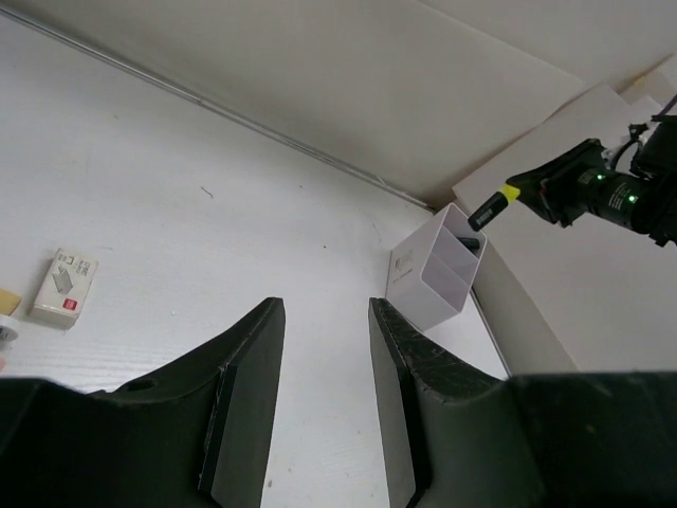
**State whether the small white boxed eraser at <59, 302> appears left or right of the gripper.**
left

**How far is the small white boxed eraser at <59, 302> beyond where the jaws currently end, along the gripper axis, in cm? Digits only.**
8.6

